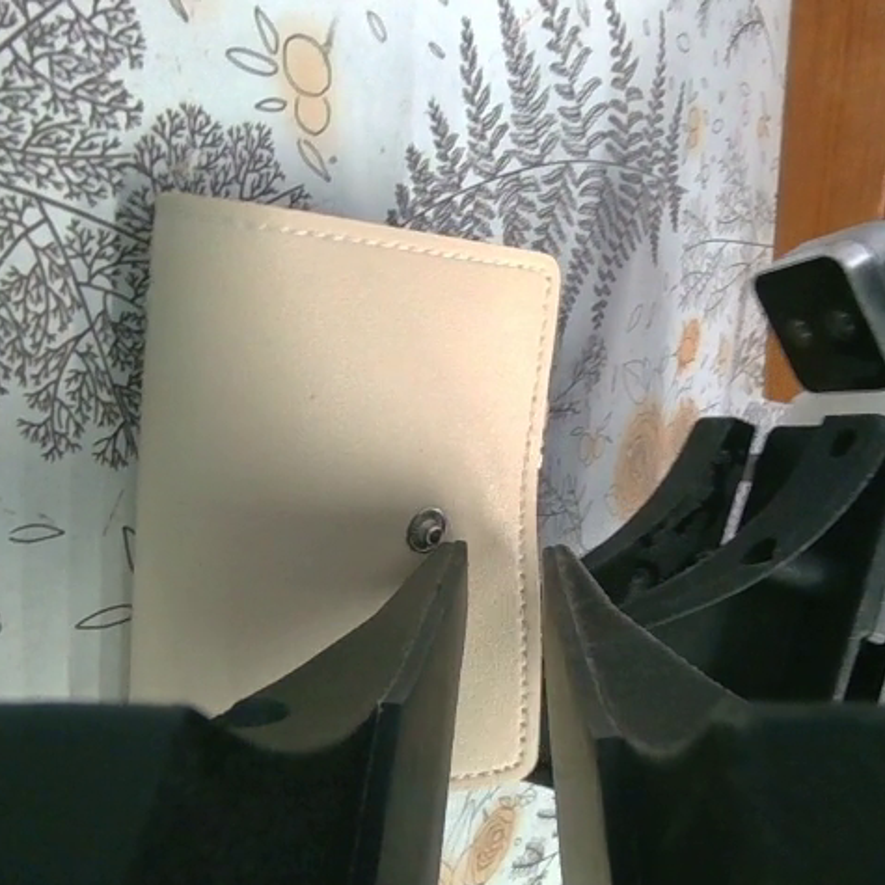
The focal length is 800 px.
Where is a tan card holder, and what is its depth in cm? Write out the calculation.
Position in the image: (351, 340)
Edge pixels: (138, 481), (534, 498)
Size in pixels = sqrt((534 - 138)^2 + (498 - 481)^2) = 396 px
Real size ≈ 6.8 cm
Distance = focal length * real size / size in pixels = 800 * 6.8 / 396 = 13.7 cm
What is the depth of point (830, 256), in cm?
21.2
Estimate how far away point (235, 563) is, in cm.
13.1
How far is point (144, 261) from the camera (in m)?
0.122
